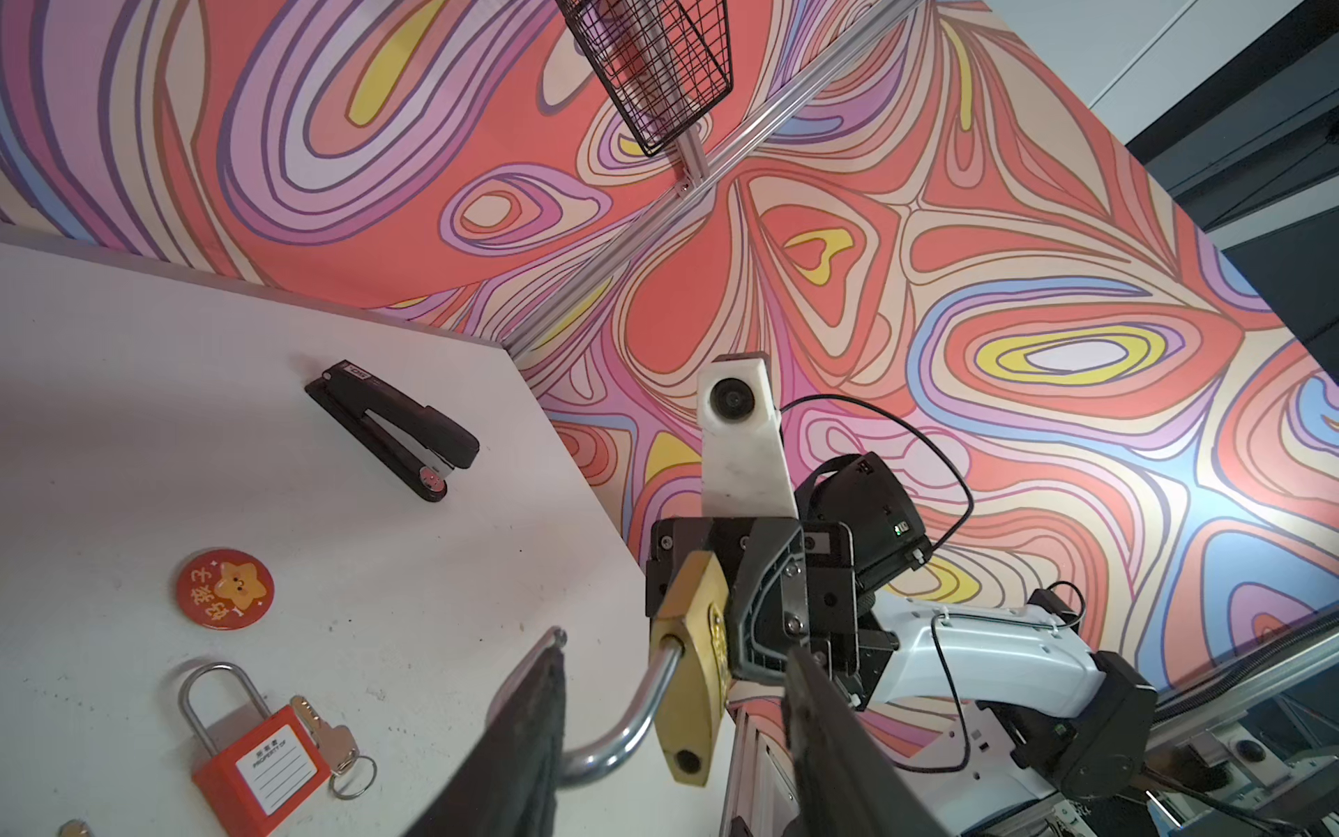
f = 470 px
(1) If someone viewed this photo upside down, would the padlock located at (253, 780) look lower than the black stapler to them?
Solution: no
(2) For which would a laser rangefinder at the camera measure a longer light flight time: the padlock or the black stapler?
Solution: the black stapler
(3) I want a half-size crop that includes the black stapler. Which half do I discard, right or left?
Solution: right
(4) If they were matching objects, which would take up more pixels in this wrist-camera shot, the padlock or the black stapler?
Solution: the padlock
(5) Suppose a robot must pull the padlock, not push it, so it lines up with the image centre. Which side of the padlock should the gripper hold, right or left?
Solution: right
